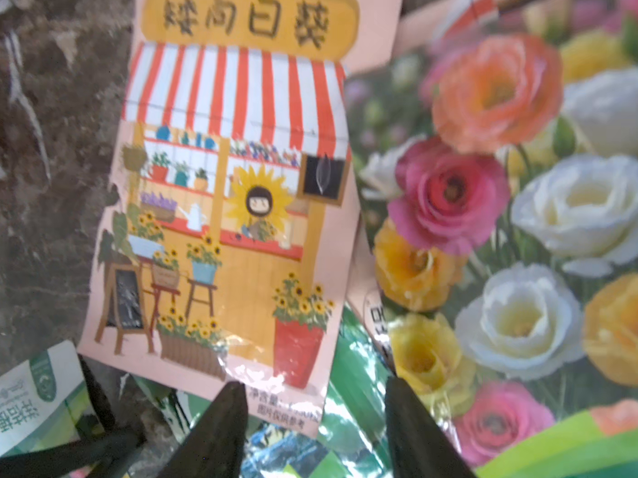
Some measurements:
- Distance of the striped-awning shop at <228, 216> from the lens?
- About 122mm
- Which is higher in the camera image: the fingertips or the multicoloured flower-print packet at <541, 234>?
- The multicoloured flower-print packet at <541, 234>
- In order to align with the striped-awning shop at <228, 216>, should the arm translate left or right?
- Left
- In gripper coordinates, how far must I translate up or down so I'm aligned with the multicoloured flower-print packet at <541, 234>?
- Up by 44mm
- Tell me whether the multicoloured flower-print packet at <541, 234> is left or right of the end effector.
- Right
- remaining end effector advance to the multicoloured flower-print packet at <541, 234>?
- About 18mm
